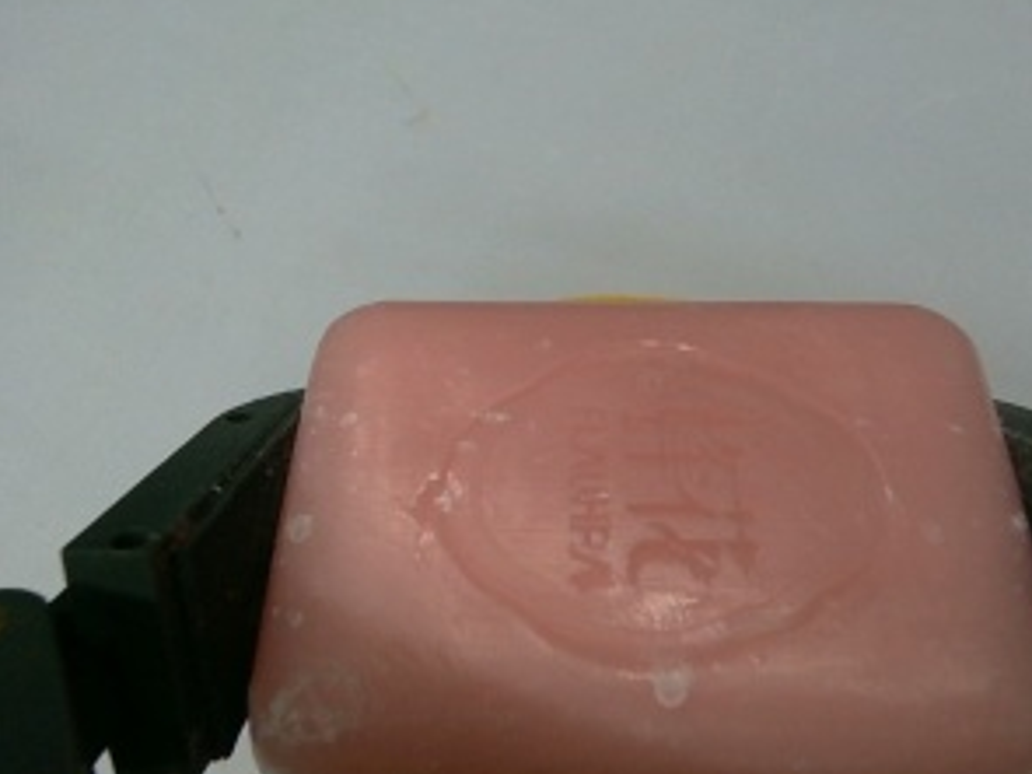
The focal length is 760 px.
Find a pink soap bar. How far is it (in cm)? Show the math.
Position in the image: (655, 572)
Opposite edges: (278, 549), (1030, 549)
Size in pixels = 1030 - 278 = 752 px
True size ≈ 7.5 cm
Distance = focal length * true size / size in pixels = 760 * 7.5 / 752 = 7.6 cm
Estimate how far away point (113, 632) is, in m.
0.064
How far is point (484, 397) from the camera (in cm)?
8.1
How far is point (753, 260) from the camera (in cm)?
20.9
